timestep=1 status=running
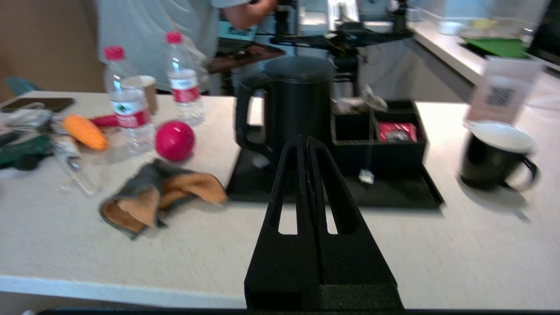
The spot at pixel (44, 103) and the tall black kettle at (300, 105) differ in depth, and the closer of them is the tall black kettle at (300, 105).
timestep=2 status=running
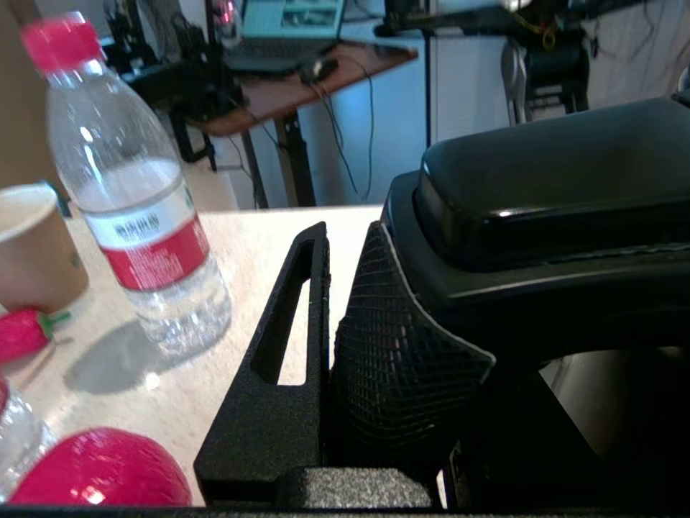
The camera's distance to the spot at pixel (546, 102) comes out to 46 inches.
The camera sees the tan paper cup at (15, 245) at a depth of 12 inches.
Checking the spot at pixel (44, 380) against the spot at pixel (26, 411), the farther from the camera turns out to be the spot at pixel (44, 380).
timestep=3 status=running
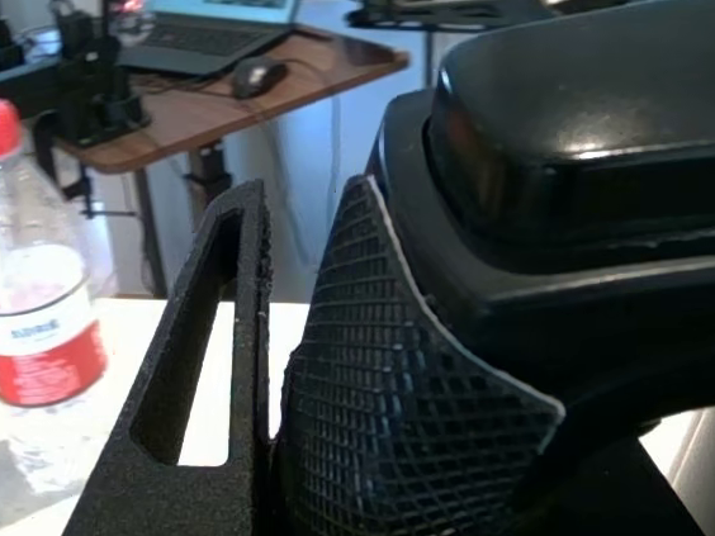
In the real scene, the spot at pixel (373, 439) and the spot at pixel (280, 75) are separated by 45 inches, point to point.
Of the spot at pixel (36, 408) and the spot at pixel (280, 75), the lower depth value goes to the spot at pixel (36, 408).
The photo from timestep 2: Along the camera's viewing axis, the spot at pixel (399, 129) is 63 inches out.
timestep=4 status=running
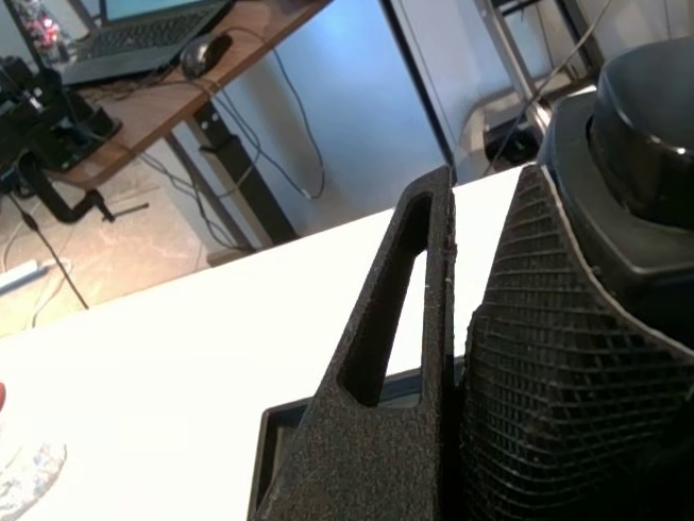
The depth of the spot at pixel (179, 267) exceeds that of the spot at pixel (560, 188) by 87 inches.
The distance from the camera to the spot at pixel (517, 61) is 48 inches.
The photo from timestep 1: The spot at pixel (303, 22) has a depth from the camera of 68 inches.
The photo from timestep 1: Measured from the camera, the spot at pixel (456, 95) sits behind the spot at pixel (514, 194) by 26 inches.
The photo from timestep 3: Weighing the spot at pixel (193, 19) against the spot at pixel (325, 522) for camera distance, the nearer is the spot at pixel (325, 522).
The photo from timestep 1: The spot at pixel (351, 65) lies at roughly 61 inches from the camera.
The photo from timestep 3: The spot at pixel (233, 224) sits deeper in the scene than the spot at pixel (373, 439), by 2 inches.
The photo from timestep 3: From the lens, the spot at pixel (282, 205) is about 72 inches away.
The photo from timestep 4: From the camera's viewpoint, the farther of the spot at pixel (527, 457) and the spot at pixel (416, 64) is the spot at pixel (416, 64).
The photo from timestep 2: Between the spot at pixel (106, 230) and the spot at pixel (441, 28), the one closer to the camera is the spot at pixel (106, 230).
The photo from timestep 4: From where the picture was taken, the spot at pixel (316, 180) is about 76 inches away.
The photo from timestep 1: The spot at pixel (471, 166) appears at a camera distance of 19 inches.
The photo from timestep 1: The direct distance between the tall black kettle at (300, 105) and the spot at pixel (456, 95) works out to 39 inches.
